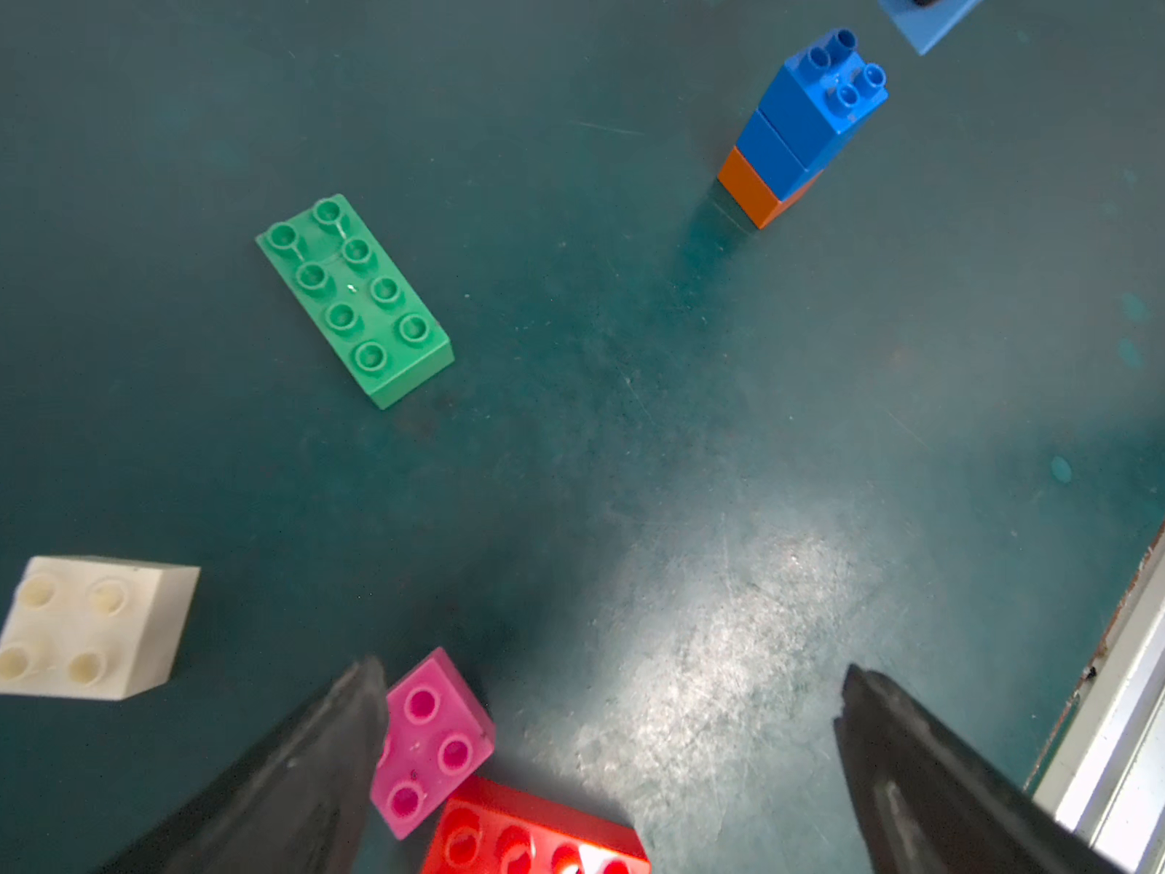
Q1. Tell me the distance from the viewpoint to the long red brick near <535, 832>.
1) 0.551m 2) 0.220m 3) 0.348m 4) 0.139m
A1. 4

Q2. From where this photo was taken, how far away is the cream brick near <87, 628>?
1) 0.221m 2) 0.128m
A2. 2

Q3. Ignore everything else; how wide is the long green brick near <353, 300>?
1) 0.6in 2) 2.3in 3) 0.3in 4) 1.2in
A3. 4

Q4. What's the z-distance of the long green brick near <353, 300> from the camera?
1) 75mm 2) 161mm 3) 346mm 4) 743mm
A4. 2

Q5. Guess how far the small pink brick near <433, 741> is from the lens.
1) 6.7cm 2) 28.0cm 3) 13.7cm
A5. 3

